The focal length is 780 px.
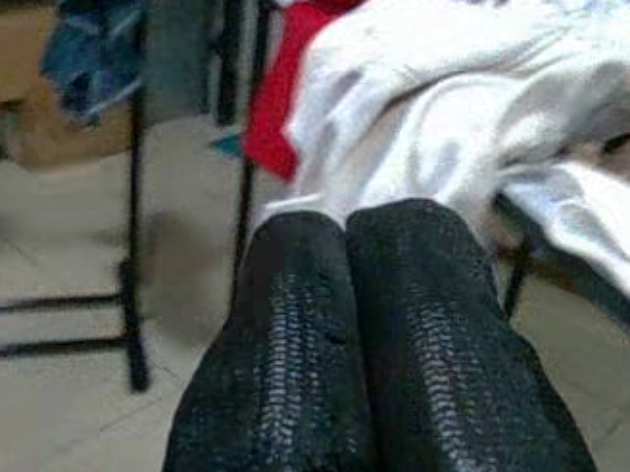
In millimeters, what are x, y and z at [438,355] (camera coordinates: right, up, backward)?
(10, -10, -67)

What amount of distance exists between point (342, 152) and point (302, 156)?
46 mm

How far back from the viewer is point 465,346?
0.221 feet

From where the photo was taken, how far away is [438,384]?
0.212 ft

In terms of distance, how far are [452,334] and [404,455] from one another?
0.012 m

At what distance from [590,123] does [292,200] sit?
0.637 feet

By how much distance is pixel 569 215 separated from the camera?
0.408 meters

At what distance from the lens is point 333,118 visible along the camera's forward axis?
49.4cm

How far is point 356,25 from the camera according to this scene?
653 millimetres

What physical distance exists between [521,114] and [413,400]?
418 millimetres

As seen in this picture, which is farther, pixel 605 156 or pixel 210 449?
pixel 605 156

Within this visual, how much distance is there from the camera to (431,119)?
1.617 ft

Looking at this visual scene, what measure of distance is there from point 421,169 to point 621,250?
0.463 feet

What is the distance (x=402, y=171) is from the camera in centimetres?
49.3

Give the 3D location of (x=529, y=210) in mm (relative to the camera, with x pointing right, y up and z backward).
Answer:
(116, 15, -424)

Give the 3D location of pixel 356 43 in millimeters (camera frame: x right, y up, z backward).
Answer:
(31, 144, -565)

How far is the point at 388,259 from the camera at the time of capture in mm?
82

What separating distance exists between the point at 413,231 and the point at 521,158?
383 mm

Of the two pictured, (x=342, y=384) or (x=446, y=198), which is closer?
(x=342, y=384)

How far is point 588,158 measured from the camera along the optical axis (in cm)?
44.7

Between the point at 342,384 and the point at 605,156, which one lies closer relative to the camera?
the point at 342,384
